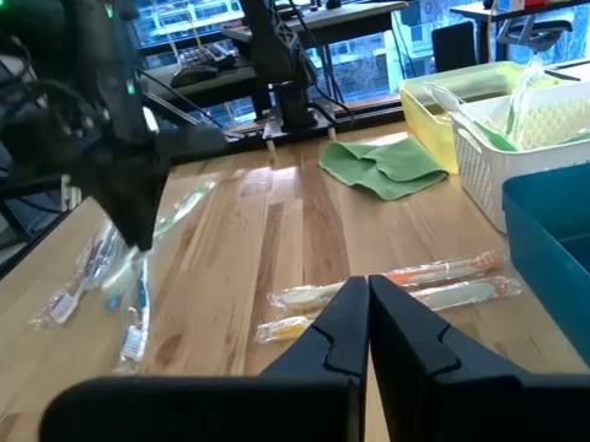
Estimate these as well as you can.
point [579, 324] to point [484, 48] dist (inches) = 98.0
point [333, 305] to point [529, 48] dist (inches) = 143.0
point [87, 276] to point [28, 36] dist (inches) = 9.6
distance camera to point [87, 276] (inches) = 17.3
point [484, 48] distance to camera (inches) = 88.5
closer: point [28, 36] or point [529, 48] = point [28, 36]
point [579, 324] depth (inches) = 8.7
